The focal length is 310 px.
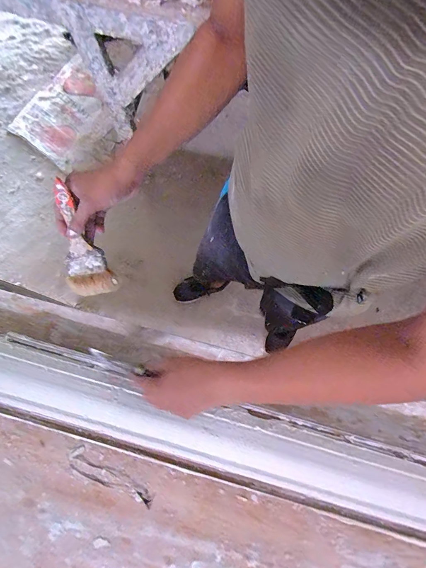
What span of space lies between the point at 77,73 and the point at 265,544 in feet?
7.603

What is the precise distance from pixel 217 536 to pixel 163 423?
21.6cm

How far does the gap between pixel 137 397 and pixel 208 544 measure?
0.276 m

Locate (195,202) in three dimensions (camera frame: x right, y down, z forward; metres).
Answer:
(-0.086, -0.405, 1.554)

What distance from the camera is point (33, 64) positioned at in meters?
1.912

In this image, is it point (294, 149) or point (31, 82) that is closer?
point (294, 149)

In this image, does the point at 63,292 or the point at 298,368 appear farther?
the point at 63,292

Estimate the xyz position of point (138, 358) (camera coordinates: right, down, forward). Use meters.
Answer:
(-0.141, 0.141, 0.587)

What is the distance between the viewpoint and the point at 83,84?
184.6 centimetres

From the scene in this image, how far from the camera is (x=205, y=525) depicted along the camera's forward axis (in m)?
0.532

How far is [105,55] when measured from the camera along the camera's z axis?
964 millimetres

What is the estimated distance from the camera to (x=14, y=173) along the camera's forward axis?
66.37 inches

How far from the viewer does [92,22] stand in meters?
0.831

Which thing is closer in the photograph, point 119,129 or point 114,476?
point 114,476

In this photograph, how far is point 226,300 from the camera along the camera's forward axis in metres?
1.523

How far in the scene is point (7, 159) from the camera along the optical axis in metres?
1.693

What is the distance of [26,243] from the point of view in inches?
62.66

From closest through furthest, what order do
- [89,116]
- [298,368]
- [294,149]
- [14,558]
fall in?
[294,149], [298,368], [14,558], [89,116]

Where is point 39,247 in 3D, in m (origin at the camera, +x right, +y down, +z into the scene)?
(-0.882, -0.185, 1.585)

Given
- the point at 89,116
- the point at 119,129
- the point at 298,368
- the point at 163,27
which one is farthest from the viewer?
the point at 89,116

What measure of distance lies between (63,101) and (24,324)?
1736 mm

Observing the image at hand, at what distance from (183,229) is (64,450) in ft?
3.818

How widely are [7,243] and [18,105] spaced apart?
34.72 inches
